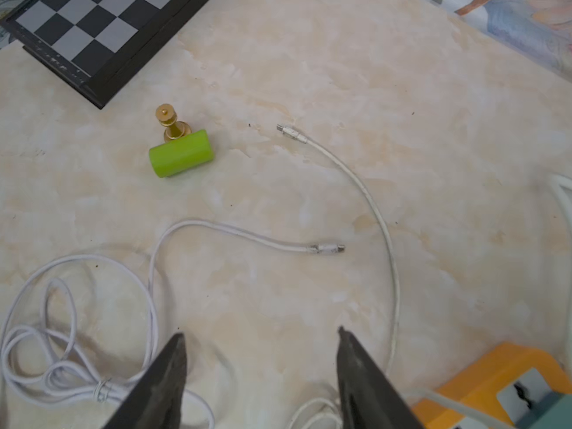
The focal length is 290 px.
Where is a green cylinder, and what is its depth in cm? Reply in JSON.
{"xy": [188, 151], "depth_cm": 27.8}
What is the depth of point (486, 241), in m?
0.254
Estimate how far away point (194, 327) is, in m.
0.247
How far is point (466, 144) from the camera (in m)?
0.288
